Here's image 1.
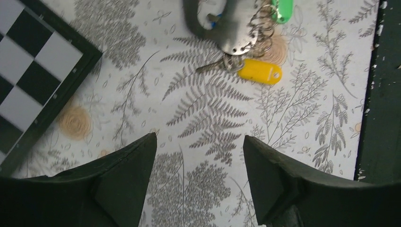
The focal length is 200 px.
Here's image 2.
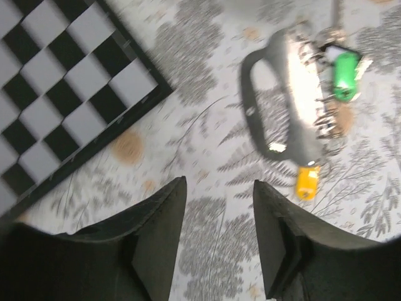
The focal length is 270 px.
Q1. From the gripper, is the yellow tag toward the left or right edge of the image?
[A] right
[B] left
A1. A

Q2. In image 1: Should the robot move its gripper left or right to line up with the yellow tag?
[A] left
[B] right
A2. B

